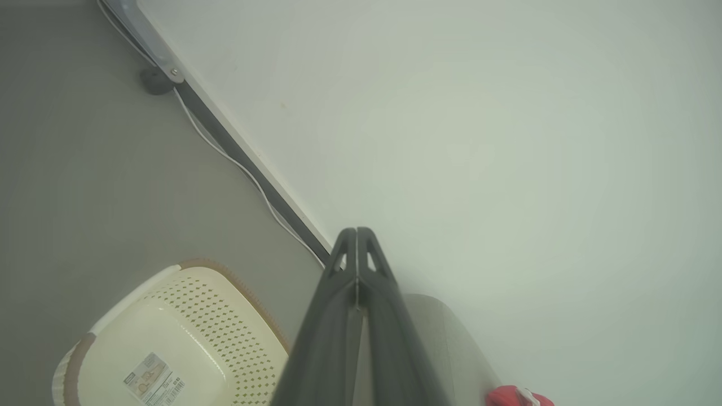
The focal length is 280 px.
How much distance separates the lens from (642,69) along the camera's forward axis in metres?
0.487

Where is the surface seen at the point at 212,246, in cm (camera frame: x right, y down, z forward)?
(-32.9, 7.3, 59.8)

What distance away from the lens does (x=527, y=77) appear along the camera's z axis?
0.536m

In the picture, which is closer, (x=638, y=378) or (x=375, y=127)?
(x=375, y=127)

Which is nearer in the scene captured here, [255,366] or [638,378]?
[255,366]

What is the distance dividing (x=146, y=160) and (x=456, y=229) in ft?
2.453

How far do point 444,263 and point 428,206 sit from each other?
8.49 inches

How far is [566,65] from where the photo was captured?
0.512 m

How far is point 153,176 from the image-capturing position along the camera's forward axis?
1.771 feet

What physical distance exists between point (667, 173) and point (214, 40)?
104.5 centimetres

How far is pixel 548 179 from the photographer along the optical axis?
64.2 centimetres

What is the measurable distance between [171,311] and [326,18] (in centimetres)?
61.5

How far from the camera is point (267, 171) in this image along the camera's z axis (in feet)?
2.473

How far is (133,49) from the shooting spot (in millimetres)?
594

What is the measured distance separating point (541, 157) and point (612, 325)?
699mm

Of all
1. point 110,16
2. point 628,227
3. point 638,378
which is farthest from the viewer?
point 638,378

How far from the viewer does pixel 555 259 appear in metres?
0.768

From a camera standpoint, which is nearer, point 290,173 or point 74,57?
point 74,57

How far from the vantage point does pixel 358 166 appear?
0.709 metres

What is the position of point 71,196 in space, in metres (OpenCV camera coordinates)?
(-0.463, -0.026, 0.410)

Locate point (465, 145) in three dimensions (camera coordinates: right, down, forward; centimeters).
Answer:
(23.4, -15.6, 63.5)

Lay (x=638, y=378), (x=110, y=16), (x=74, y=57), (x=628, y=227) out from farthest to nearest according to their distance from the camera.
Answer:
(x=638, y=378), (x=628, y=227), (x=110, y=16), (x=74, y=57)

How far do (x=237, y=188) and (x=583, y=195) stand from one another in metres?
0.860
